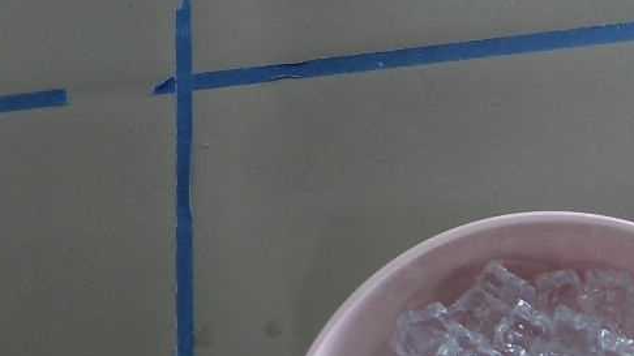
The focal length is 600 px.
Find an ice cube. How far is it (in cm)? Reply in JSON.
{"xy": [558, 288], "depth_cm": 26.3}
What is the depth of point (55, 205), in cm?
34.4
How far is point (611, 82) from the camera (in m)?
0.319
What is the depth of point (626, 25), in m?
0.323
